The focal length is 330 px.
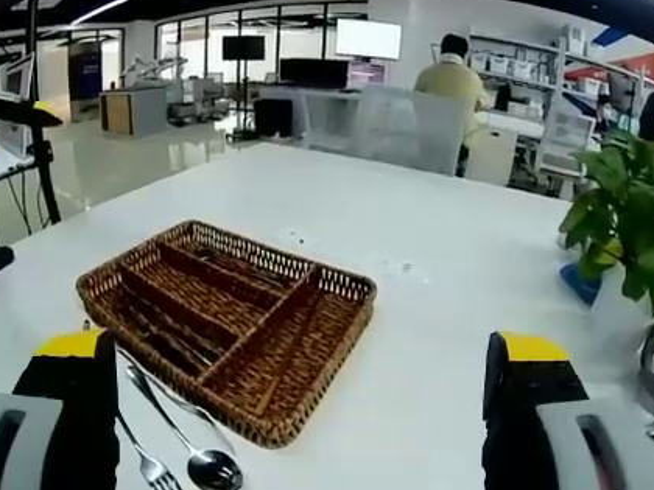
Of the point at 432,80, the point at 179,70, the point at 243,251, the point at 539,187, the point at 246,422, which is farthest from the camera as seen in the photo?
the point at 179,70

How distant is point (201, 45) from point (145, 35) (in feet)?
4.438

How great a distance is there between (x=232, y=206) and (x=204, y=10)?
636.3 centimetres

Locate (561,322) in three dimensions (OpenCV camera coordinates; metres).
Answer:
(0.400, 0.151, 0.447)

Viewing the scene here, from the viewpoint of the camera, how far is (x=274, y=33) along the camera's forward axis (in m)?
5.066

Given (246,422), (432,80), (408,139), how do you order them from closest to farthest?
1. (246,422)
2. (408,139)
3. (432,80)

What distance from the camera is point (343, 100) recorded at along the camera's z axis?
183.8cm

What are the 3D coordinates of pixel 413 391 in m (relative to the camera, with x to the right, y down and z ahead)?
(0.106, 0.180, 0.361)

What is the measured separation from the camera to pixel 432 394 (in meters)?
0.357

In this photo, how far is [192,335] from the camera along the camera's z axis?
1.265 ft

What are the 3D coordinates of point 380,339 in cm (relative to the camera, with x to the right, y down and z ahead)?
(7.4, 13.1, 43.2)

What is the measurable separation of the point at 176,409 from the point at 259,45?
15.155 ft

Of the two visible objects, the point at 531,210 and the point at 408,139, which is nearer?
the point at 531,210

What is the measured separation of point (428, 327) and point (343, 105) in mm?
1702

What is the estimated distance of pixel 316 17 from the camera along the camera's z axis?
480.5cm

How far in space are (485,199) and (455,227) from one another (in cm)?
24.8

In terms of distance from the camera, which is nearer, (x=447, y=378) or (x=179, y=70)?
(x=447, y=378)

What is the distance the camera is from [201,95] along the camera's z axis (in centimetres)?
525.8

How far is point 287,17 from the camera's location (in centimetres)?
490.0

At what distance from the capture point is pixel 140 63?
446.4 centimetres

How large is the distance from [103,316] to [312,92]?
1.891 meters

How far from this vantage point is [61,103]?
175.77 inches

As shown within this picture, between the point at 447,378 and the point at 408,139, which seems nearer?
the point at 447,378
